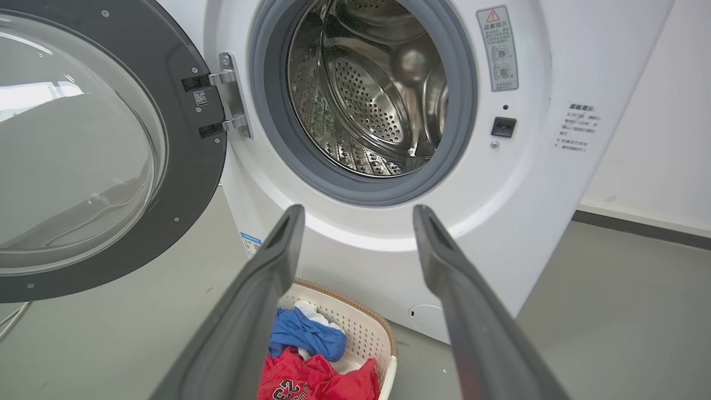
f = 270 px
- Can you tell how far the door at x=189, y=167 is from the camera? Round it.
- 17 inches.
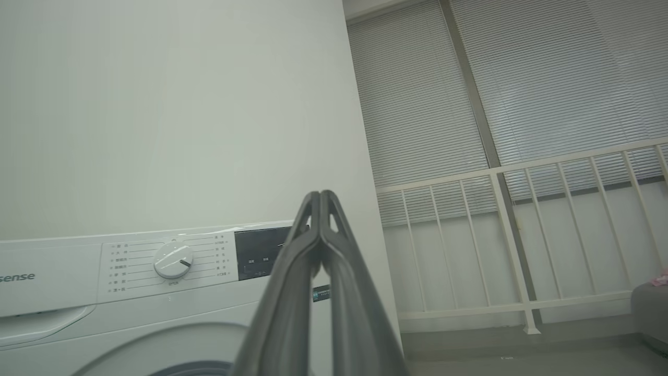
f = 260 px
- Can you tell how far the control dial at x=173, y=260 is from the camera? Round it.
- 16 inches.
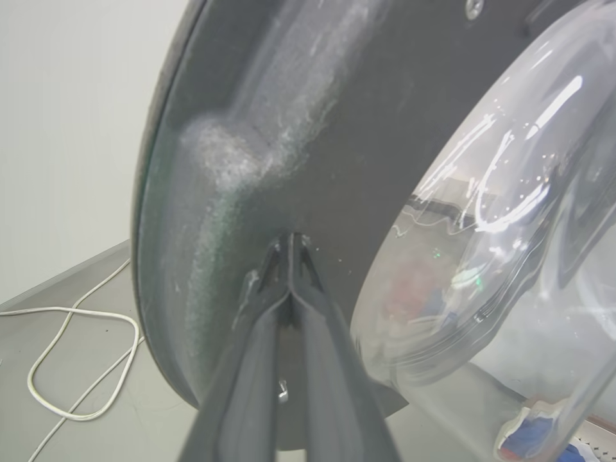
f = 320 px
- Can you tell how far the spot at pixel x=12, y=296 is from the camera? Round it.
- 29 inches.
